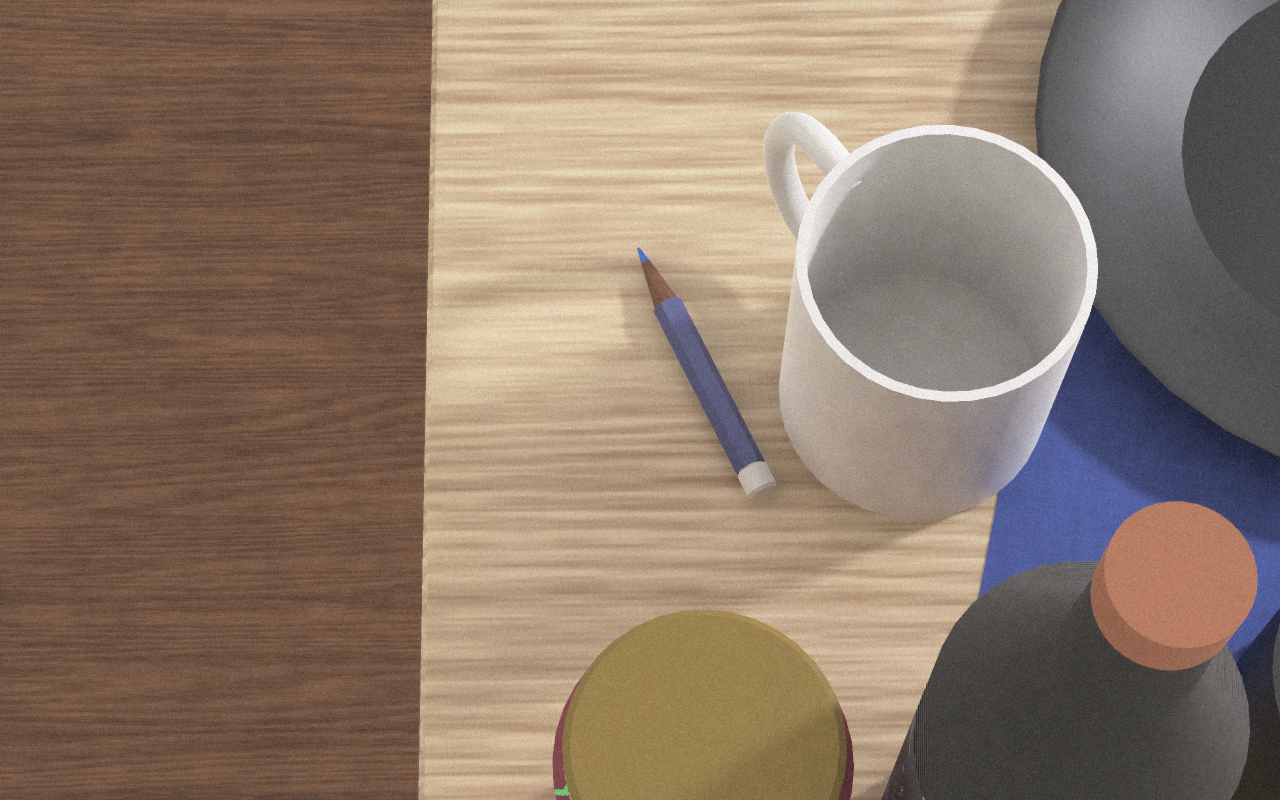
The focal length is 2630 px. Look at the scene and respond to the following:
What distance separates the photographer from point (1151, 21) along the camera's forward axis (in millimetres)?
884

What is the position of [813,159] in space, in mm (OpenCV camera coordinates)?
(52, -71, 782)

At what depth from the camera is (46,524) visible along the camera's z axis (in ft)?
5.992

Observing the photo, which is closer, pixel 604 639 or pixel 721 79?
pixel 604 639

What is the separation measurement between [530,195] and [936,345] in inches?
5.66

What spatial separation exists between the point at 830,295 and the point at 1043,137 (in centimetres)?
8.7

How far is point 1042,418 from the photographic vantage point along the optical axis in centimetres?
79.9

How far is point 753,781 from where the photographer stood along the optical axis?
65.4cm

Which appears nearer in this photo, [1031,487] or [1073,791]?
[1073,791]

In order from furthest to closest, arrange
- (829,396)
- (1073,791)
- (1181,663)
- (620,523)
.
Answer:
(620,523), (829,396), (1073,791), (1181,663)

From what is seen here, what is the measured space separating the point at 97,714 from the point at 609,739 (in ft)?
3.883

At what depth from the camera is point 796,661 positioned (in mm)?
665

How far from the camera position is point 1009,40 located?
0.896 m

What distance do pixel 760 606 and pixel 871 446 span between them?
0.239 ft

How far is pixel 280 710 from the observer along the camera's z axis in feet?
5.838

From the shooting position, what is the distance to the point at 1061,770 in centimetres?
58.6

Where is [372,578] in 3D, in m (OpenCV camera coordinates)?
(-0.184, 0.123, 1.812)

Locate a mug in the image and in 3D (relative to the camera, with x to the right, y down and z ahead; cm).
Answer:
[925,308], at (9.3, -3.0, 85.6)
